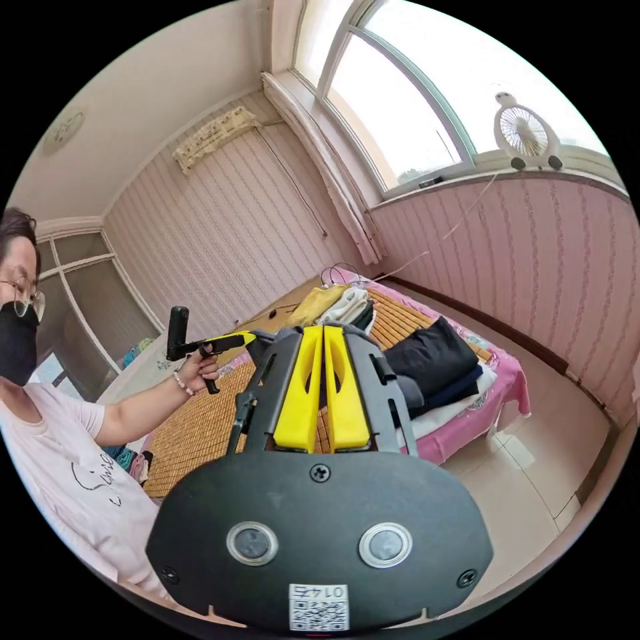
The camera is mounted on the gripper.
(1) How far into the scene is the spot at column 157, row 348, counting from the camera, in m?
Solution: 1.521 m.
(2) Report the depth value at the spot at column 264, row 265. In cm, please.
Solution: 179.7 cm.
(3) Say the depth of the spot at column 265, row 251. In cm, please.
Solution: 173.7 cm.
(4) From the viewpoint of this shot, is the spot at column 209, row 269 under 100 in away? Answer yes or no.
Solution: Yes.
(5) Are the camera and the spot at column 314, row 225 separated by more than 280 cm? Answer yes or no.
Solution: No.
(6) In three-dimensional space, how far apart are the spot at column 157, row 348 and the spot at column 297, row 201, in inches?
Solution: 81.8 in.
